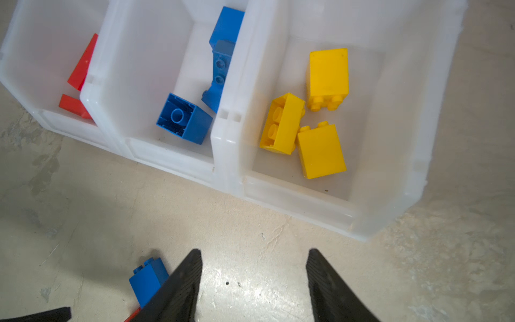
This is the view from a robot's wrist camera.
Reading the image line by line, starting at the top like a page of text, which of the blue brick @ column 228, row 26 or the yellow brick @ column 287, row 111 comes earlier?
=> The blue brick
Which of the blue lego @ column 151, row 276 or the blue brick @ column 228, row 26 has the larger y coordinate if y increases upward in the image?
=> The blue brick
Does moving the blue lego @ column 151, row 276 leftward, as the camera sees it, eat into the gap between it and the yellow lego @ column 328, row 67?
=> No
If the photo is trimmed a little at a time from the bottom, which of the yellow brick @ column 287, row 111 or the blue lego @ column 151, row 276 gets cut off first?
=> The blue lego
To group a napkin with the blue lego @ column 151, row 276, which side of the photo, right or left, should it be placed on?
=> Left
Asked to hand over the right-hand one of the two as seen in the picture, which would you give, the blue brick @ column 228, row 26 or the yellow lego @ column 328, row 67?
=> The yellow lego
